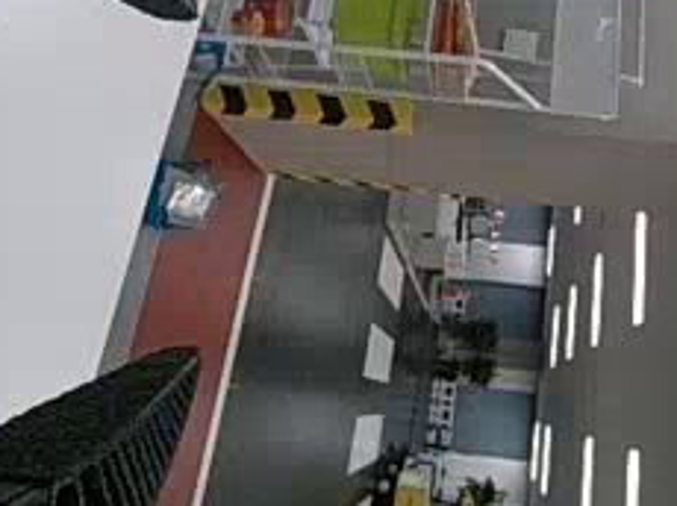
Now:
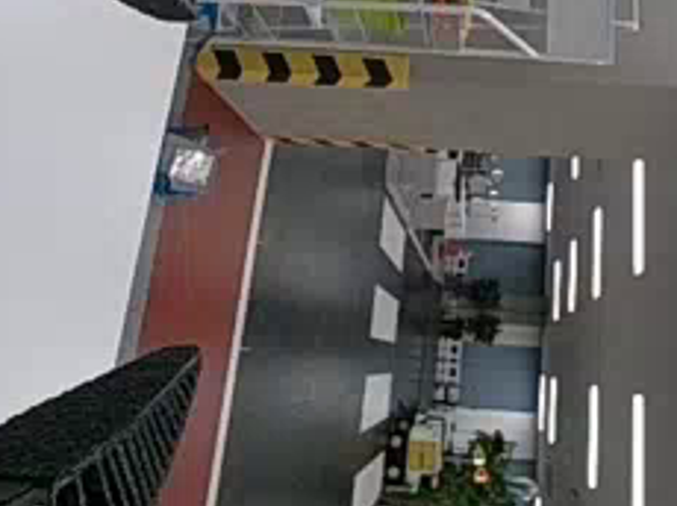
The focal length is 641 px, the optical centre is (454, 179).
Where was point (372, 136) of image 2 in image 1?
[374, 177]
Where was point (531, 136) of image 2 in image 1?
[536, 187]
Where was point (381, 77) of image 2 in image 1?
[385, 120]
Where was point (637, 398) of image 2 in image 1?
[632, 453]
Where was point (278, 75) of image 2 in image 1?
[282, 113]
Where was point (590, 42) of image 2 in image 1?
[593, 96]
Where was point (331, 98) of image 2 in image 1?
[334, 138]
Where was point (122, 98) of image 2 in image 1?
[107, 155]
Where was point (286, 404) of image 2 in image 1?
[273, 444]
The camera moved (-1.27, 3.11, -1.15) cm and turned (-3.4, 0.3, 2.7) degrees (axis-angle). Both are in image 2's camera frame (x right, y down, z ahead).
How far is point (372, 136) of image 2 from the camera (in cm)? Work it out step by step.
Same point in image 1: (374, 177)
Lens distortion: small
Corrected for the turn = (374, 177) rotated by (3.4, -0.3, -2.7) degrees = (370, 143)
Disparity in y = 143 - 136 = 7 px, too small to triangulate
Depth ≈ 297.1 cm
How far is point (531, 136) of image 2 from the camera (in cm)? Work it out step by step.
Same point in image 1: (536, 187)
Lens distortion: small
Corrected for the turn = (536, 187) rotated by (3.4, -0.3, -2.7) degrees = (532, 145)
Disparity in y = 145 - 136 = 9 px, too small to triangulate
Depth ≈ 283.2 cm
